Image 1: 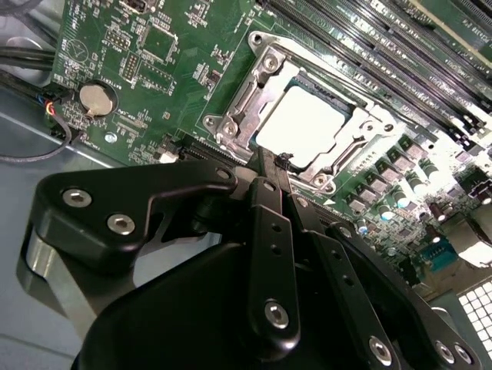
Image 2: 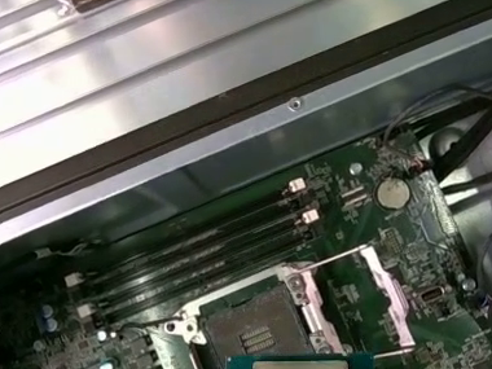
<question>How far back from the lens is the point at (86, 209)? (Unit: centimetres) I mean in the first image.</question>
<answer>7.1 cm</answer>
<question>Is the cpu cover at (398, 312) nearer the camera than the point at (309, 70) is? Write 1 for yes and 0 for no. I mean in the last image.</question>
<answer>0</answer>
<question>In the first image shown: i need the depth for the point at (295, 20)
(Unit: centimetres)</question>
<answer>15.2 cm</answer>
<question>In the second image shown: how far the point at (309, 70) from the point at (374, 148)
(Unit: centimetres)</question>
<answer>15.7 cm</answer>
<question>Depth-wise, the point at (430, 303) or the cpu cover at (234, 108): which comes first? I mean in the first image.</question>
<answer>The cpu cover at (234, 108)</answer>
